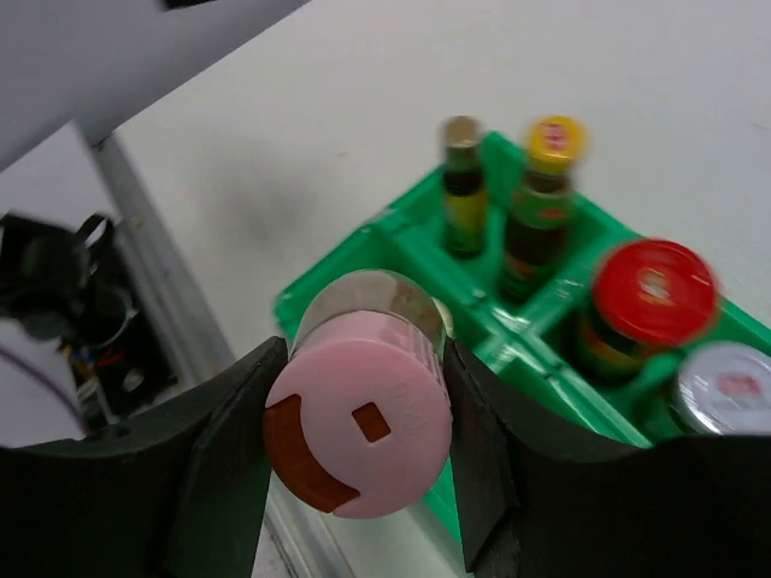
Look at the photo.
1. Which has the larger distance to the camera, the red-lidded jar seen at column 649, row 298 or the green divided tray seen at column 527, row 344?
green divided tray
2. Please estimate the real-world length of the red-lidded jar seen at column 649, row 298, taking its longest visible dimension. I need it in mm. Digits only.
88
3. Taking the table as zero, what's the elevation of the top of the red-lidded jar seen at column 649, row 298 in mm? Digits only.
150
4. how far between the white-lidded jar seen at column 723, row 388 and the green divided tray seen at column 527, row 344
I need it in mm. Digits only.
114
